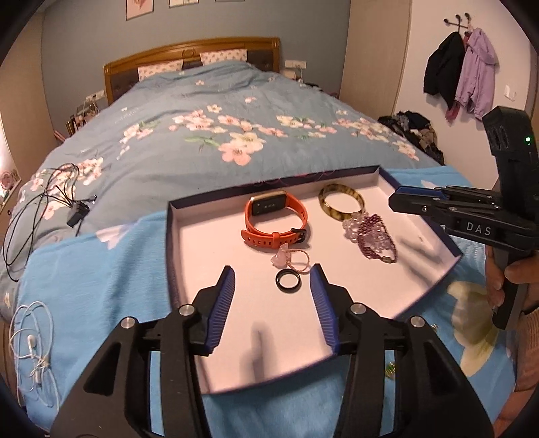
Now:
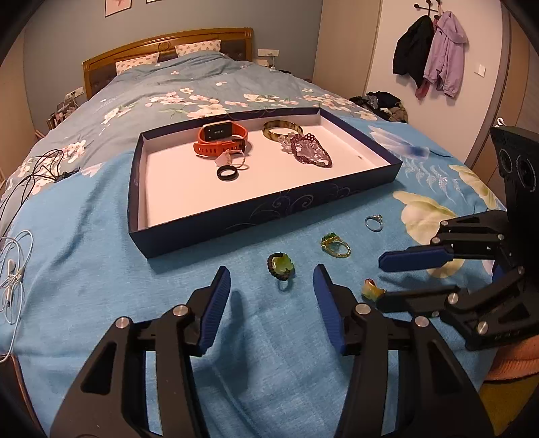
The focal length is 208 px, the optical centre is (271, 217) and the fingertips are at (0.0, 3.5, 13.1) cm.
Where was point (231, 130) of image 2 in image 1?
[284, 203]
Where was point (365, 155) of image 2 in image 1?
[425, 235]
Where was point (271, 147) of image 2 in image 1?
[331, 228]
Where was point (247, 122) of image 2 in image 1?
[301, 187]
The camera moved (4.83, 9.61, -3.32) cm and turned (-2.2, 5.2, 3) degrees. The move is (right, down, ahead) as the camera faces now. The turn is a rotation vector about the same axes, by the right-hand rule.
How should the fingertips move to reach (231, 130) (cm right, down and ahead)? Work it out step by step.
In image 1: (284, 203)
Lens distortion: too large to triangulate
Depth ≈ 26.8 cm
Right of the camera ≈ -5.7 cm
Down from the camera ≈ -12.1 cm
From the fingertips = (right, down, depth) - fingertips = (-5.7, -12.1, 26.8) - (0.0, 3.5, 13.1) = (-5.7, -15.6, 13.7) cm
Would closing now pinch that exact spot? no
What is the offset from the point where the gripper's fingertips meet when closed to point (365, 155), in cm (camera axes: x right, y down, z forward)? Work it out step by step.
In image 1: (425, 235)
Lens distortion: too large to triangulate
Depth ≈ 27.6 cm
Right of the camera ≈ 13.8 cm
Down from the camera ≈ -9.2 cm
From the fingertips = (right, down, depth) - fingertips = (13.8, -9.2, 27.6) - (0.0, 3.5, 13.1) = (13.8, -12.7, 14.5) cm
Would closing now pinch that exact spot? no
